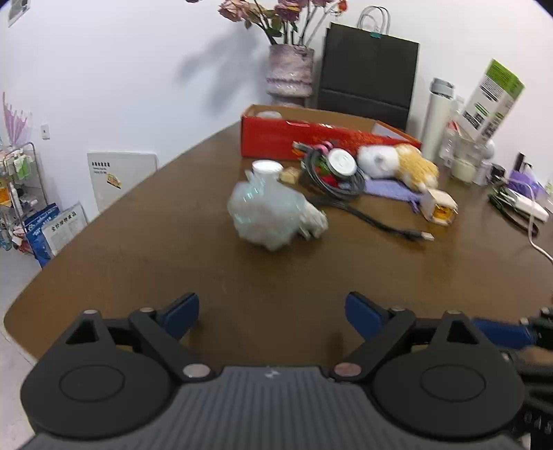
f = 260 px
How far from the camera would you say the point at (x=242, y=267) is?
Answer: 20.0cm
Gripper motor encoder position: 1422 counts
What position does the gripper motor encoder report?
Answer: 1422 counts
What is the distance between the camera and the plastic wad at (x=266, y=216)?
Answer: 19.4cm
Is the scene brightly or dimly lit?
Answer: The scene is brightly and fairly evenly lit.
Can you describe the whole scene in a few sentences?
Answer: A black gripper with open fingers faces a brown tabletop in a room with white walls. A crumpled, pale translucent item sits near the middle of the table, with assorted small objects and a dark cable behind it. At the far end are a red box, a vase of flowers and a black bag.
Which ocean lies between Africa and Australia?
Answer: The Indian Ocean
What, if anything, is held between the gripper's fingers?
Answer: Nothing is held; the black fingers are open with a gap between them.
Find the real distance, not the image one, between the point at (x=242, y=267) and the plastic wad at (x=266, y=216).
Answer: 4.3cm
